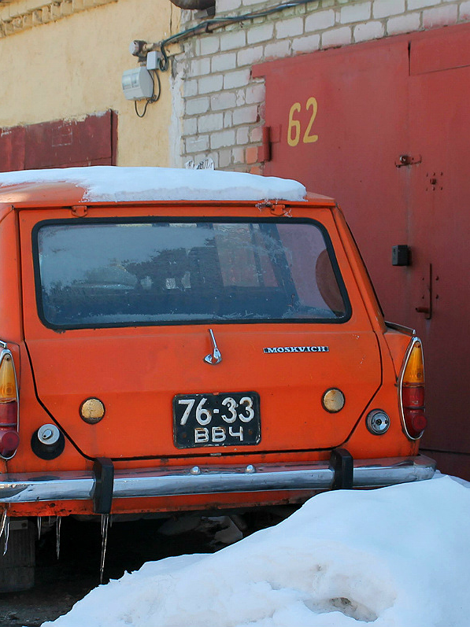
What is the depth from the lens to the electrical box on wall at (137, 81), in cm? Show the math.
Edge pixels: (138, 66), (138, 100)
Real span across the line of sight ≈ 30.2 cm
Apparent span = 100 - 66 = 34 px
Focal length ≈ 1080 px
Depth = focal length · real span / apparent span = 1080 · 30.2 / 34 = 959.3 cm
